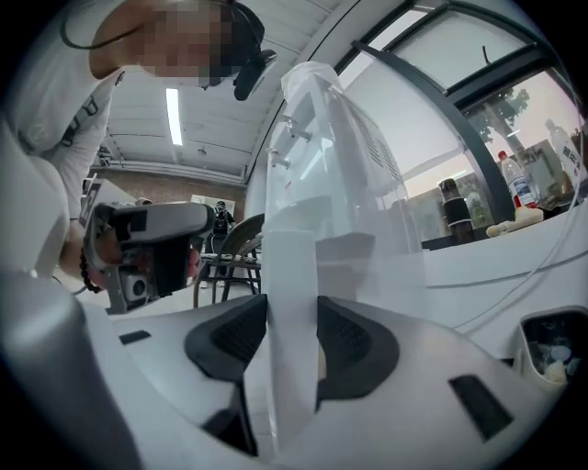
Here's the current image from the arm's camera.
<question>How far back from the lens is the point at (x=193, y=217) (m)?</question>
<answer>I'd estimate 0.105 m.</answer>
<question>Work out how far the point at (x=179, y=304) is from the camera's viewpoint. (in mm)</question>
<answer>I'd say 1631 mm.</answer>
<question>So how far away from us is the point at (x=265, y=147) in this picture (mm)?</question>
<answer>Its depth is about 2570 mm.</answer>
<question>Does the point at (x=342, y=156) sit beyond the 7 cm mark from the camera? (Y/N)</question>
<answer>Y</answer>
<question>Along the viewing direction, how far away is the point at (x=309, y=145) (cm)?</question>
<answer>I'd say 28.7 cm.</answer>
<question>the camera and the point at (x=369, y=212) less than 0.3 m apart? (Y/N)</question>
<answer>Y</answer>
